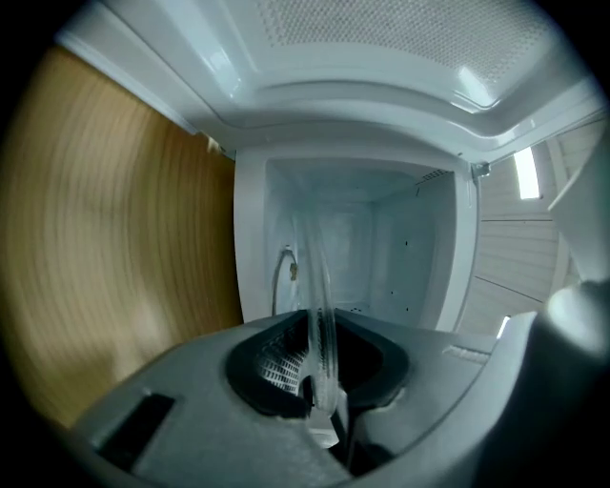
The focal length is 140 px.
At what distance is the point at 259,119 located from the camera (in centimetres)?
8.4

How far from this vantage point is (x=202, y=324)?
0.104m

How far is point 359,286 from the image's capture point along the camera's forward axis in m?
0.335

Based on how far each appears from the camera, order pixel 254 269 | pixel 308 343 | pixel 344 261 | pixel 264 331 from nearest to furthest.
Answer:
1. pixel 264 331
2. pixel 308 343
3. pixel 254 269
4. pixel 344 261

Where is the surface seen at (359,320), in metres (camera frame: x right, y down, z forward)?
(0.035, 0.050, 0.084)

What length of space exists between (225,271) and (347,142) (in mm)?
172

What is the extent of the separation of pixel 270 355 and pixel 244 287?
7.5 cm

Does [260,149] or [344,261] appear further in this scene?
[344,261]

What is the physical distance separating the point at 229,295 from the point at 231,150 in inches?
6.03

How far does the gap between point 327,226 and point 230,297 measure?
23.1 centimetres

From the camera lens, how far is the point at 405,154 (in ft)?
0.349

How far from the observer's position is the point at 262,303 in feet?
0.420

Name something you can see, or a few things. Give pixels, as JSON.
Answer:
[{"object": "clear glass turntable plate", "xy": [319, 287]}]

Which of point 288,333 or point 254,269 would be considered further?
point 254,269

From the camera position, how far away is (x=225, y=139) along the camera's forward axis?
4.01 inches

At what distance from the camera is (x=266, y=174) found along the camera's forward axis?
121 mm

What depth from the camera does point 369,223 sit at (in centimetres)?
30.3

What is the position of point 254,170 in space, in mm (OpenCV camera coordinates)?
(-47, -66, 118)
